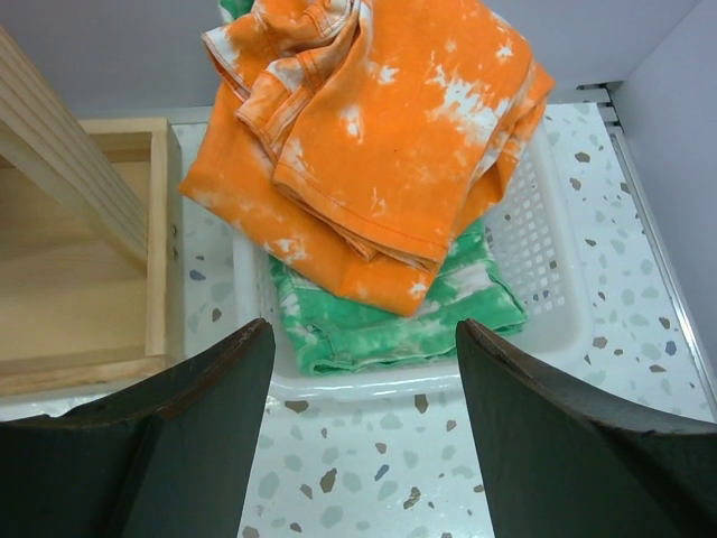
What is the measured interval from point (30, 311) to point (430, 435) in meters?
0.37

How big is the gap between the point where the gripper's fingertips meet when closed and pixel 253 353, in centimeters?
4.0

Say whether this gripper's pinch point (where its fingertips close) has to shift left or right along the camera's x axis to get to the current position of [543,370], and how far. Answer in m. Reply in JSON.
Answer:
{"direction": "right", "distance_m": 0.041}

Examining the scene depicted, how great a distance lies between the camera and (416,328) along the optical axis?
35.6 cm

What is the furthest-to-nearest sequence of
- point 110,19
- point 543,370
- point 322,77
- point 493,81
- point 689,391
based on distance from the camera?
point 689,391
point 110,19
point 493,81
point 322,77
point 543,370

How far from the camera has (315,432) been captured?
1.261 ft

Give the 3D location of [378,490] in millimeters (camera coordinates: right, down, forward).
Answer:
(9, 184, 376)

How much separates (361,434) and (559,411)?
0.34 metres

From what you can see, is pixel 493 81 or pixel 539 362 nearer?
pixel 539 362

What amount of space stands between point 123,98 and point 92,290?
0.22 m

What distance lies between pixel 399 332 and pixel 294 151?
0.16 meters

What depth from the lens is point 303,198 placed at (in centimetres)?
31.2

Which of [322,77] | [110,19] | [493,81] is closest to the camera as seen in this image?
[322,77]

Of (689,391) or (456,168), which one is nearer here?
(456,168)

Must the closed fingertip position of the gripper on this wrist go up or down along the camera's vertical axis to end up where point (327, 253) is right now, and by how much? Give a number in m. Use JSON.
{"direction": "up", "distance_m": 0.035}

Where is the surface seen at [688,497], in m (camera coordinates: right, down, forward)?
(0.035, 0.024, 0.047)

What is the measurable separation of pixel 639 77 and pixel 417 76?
0.38 metres

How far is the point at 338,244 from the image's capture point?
0.35m

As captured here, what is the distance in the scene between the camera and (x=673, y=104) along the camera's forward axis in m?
0.51

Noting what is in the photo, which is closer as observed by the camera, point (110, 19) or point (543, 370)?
point (543, 370)

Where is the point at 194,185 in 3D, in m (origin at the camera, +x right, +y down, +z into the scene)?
(-0.110, -0.057, 0.279)

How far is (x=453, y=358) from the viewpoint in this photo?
1.099 ft

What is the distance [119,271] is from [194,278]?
0.07 metres

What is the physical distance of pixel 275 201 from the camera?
1.014 ft

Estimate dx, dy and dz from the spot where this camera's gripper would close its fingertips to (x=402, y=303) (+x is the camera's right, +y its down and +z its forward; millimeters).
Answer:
(30, 4, 211)

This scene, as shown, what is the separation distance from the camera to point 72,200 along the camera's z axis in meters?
0.25

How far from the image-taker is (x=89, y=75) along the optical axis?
433mm
